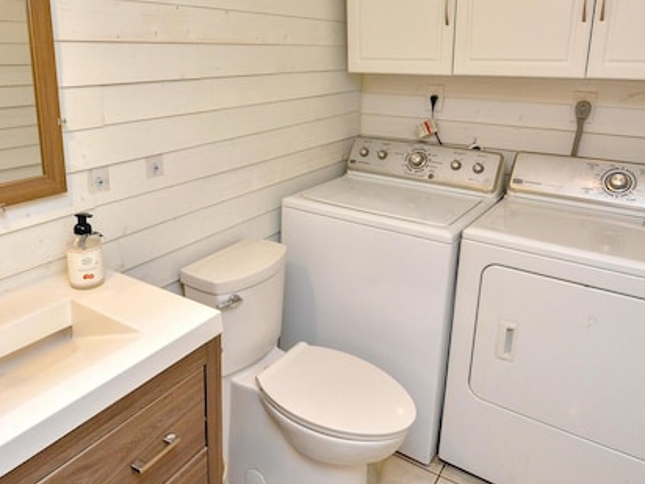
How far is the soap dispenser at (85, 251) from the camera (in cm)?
137.3
